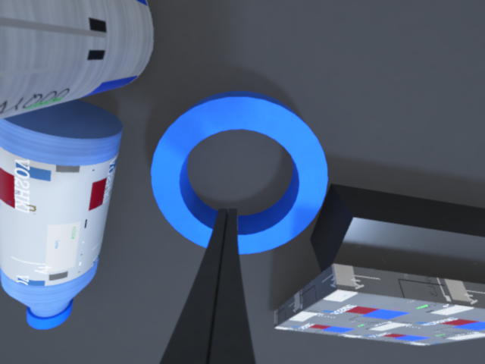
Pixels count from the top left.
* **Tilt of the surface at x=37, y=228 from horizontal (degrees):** 14°
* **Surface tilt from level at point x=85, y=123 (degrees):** 90°
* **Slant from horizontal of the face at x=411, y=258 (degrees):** 0°
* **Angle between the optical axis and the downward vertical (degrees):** 27°
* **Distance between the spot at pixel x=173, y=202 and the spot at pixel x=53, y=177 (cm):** 6.5 centimetres
